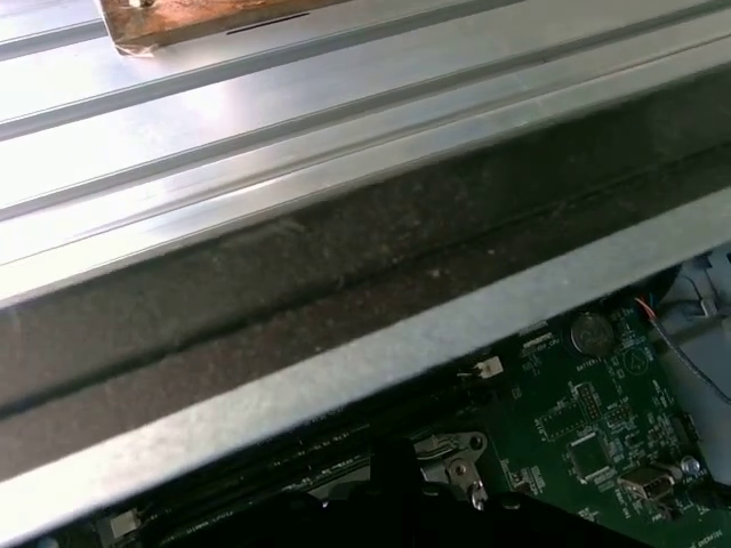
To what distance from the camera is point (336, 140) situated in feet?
0.75

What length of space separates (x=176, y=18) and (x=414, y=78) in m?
0.12

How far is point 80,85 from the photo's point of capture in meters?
0.21

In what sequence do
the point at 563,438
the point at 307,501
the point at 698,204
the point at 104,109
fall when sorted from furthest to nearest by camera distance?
the point at 104,109 > the point at 563,438 > the point at 307,501 > the point at 698,204

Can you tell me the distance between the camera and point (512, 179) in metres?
0.04

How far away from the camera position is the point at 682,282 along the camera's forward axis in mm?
235

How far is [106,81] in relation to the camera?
21.7 cm

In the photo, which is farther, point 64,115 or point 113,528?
point 64,115

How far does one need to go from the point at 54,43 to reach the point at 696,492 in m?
0.36

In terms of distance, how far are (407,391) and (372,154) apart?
0.391 ft

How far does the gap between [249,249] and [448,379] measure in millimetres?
161

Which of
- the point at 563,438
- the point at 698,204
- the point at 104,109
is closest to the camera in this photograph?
the point at 698,204

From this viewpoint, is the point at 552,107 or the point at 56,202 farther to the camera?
the point at 552,107

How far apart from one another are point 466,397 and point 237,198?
14.1 cm

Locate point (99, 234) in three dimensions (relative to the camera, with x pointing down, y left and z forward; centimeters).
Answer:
(-2.1, 12.3, 20.8)

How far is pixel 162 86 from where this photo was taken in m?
0.22

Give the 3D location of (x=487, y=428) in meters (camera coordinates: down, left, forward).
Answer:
(0.063, -0.051, 0.191)

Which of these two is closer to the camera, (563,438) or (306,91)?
(563,438)

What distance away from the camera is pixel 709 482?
0.649ft

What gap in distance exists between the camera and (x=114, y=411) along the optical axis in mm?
38

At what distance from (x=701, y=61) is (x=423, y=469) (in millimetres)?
284

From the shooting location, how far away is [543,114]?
0.807 feet

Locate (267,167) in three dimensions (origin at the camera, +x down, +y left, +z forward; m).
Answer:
(-0.055, 0.048, 0.222)
